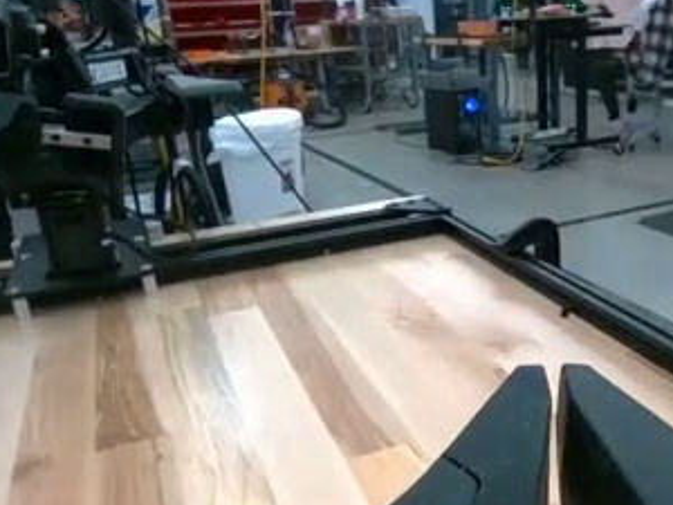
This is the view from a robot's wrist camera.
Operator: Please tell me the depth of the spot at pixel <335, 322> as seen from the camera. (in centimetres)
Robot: Measured from the camera, the spot at pixel <335, 322> is 63.9 centimetres away.
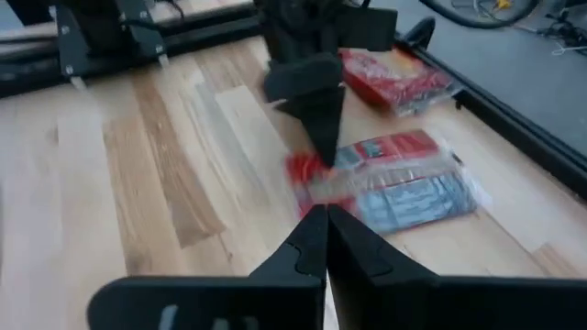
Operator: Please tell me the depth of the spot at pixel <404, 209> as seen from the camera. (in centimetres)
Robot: Measured from the camera, the spot at pixel <404, 209> is 28.1 centimetres away.
